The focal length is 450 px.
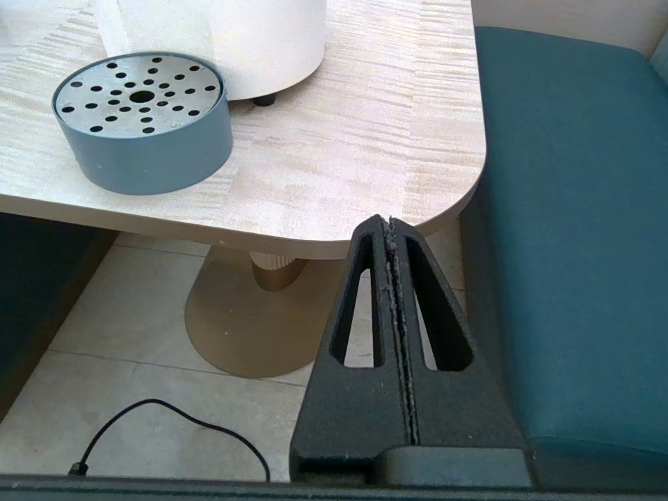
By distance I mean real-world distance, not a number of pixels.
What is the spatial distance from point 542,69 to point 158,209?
1.088 metres

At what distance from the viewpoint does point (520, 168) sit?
84.7 cm

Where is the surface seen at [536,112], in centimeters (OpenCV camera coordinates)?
(44.3, -30.2, 97.0)

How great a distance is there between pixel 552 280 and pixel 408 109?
0.423 metres

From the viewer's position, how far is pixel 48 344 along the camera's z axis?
1011mm

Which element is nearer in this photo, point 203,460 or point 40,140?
point 40,140

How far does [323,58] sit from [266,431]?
74.0cm

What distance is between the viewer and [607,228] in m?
0.745

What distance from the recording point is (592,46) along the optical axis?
1.171 metres

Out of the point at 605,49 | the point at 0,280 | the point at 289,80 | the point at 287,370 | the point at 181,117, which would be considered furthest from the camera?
the point at 605,49

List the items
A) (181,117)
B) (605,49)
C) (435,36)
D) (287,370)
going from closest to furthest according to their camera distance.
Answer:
1. (181,117)
2. (435,36)
3. (287,370)
4. (605,49)

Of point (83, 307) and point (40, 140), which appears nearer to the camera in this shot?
point (40, 140)

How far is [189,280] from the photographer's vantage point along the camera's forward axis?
1166mm

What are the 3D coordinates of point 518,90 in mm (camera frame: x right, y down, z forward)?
(428, -372, 1030)

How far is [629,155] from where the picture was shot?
872 millimetres

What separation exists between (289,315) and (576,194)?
67.4 centimetres

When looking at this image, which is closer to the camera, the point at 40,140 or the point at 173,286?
the point at 40,140

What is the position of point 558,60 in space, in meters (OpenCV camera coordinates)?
(0.571, -0.484, 1.125)

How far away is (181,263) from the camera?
1.200m

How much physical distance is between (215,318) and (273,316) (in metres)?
0.140

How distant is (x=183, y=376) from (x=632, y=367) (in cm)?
84.7

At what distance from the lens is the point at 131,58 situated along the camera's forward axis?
14.57 inches

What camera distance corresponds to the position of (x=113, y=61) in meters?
0.365
